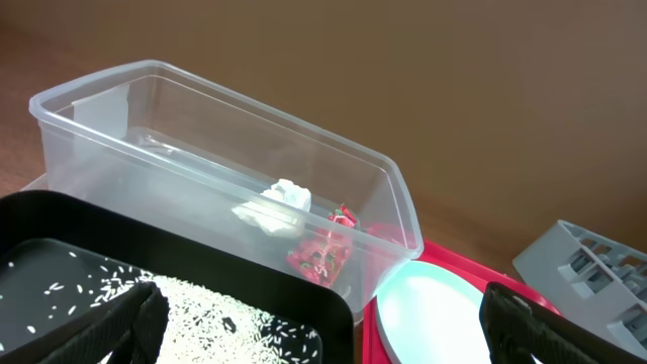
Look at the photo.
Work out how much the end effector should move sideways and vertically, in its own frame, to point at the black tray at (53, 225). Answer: Left 212 mm, then down 70 mm
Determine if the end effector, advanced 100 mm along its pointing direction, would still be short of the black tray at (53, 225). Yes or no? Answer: Yes
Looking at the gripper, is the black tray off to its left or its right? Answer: Left
